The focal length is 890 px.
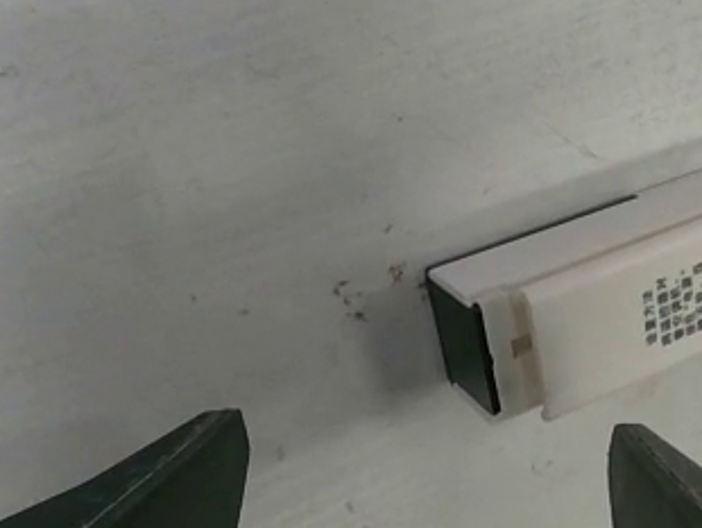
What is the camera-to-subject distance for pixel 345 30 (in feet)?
0.544

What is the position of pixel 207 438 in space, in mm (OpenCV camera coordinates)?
(-21, 26, 132)

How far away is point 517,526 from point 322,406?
0.062 m

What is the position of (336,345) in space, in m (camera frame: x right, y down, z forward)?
(-0.003, 0.017, 0.182)

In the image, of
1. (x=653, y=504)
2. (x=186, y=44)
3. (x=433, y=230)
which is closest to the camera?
(x=653, y=504)

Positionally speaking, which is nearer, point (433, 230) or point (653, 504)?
point (653, 504)

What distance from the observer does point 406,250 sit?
18.1 cm

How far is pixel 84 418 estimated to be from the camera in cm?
17.0

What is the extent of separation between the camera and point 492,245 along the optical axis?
18.7 centimetres

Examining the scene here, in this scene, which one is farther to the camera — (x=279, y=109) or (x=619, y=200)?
(x=619, y=200)

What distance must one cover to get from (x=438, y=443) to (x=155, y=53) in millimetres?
99

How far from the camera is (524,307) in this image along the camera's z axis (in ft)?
0.533

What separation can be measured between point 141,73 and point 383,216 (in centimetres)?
5.1

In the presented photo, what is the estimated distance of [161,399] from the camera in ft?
0.570

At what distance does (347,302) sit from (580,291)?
4.7cm

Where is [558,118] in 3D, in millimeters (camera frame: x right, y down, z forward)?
(43, -30, 183)

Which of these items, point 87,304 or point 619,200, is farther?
point 619,200

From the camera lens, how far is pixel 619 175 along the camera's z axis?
19.2 centimetres

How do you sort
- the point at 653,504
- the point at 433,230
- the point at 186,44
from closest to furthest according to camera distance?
the point at 653,504 < the point at 186,44 < the point at 433,230

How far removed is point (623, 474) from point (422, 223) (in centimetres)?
7.0

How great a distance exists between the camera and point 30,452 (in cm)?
16.9

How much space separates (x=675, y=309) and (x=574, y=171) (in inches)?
1.48

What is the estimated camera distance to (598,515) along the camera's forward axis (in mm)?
217
